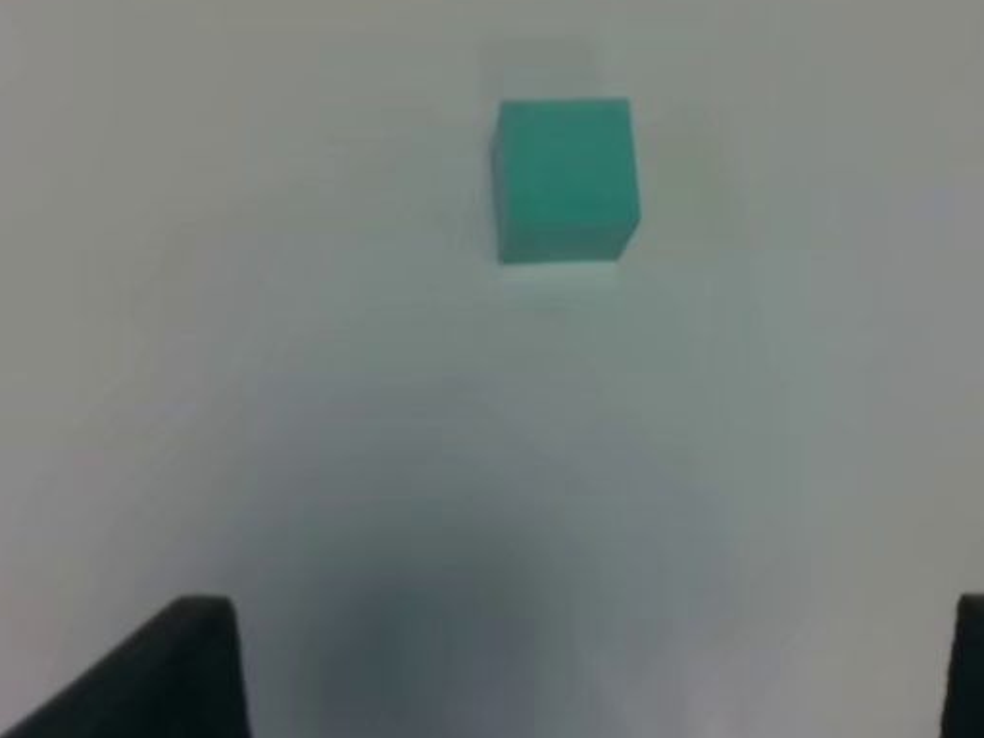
> How far does the hand have to reach forward to get level with the teal cube? Roughly is fine.
It's 23 cm.
